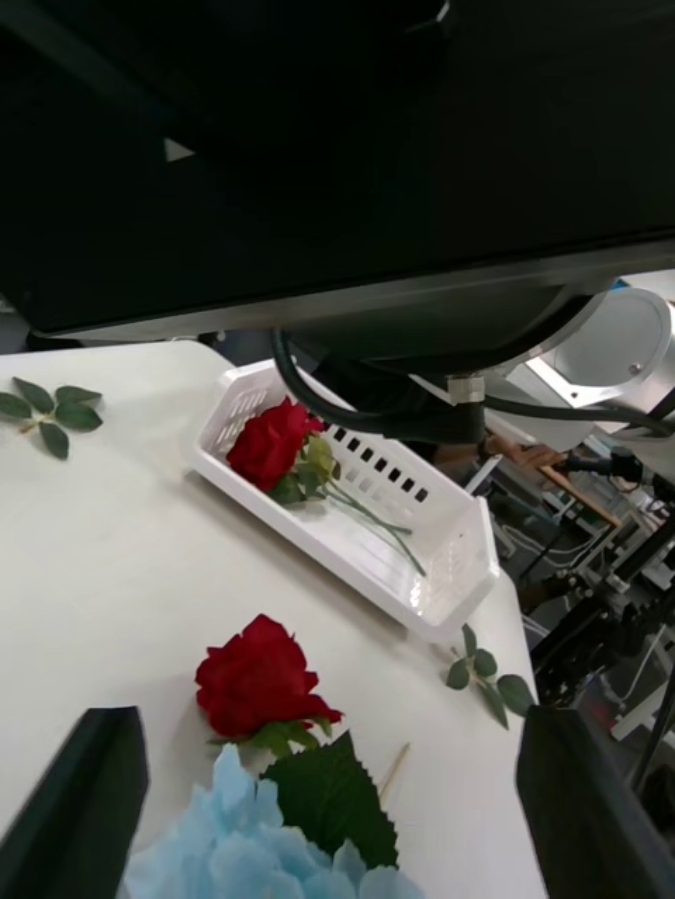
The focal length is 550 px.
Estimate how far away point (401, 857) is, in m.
0.369
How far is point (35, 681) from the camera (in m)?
0.320
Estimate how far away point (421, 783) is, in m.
0.436
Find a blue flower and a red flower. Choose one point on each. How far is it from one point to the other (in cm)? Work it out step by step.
Blue flower: at (269, 860), depth ≈ 22.9 cm
Red flower: at (259, 677), depth ≈ 34.6 cm
Offset across the image ≈ 3.5 cm
Depth offset = 34.6 - 22.9 = 11.7 cm
Distance = sqrt(offset across the image^2 + depth offset^2) = sqrt(3.5^2 + 11.7^2) = 12.2 cm
